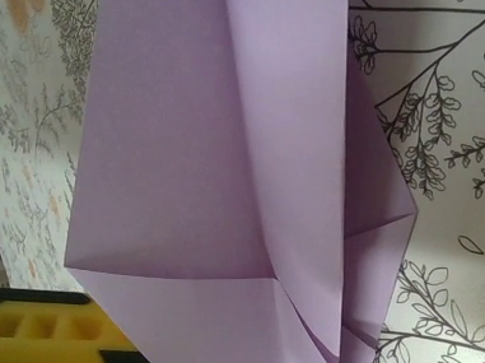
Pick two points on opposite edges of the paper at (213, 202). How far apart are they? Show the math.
True size ≈ 8.0 cm
Opposite edges: (76, 184), (411, 230)
Size in the image = √((411 - 76)² + (230 - 184)²) = 338 px
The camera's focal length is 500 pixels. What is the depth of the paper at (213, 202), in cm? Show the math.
Distance from the camera = focal length × true size / size in the image = 500 × 8.0 / 338 = 11.8 cm
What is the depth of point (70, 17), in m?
0.223
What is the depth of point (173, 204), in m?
0.126
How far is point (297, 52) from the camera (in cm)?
10.5
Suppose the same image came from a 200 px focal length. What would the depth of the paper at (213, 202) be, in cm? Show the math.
Distance from the camera = focal length × true size / size in the image = 200 × 8.0 / 338 = 4.7 cm
